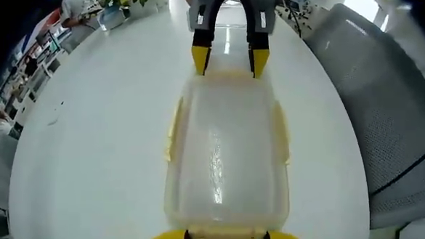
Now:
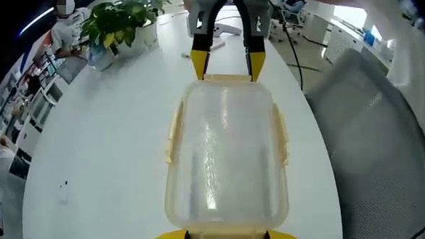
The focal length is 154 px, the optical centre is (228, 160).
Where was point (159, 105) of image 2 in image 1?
[170, 33]
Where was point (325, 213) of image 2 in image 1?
[333, 110]
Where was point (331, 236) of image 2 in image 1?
[345, 135]
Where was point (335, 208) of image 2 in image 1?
[342, 110]
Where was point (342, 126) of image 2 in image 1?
[337, 57]
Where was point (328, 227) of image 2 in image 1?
[340, 124]
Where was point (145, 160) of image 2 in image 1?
[151, 60]
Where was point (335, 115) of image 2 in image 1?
[330, 51]
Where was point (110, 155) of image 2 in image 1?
[116, 67]
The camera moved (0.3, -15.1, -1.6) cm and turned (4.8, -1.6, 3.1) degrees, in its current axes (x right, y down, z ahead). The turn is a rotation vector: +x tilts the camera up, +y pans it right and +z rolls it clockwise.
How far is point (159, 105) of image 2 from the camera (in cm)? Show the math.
Match in image 1: (170, 33)
Lens distortion: too large to triangulate
Depth by eye ≈ 29.5 cm
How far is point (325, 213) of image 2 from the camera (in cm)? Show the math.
Match in image 1: (333, 110)
Lens distortion: too large to triangulate
Depth by eye ≈ 19.8 cm
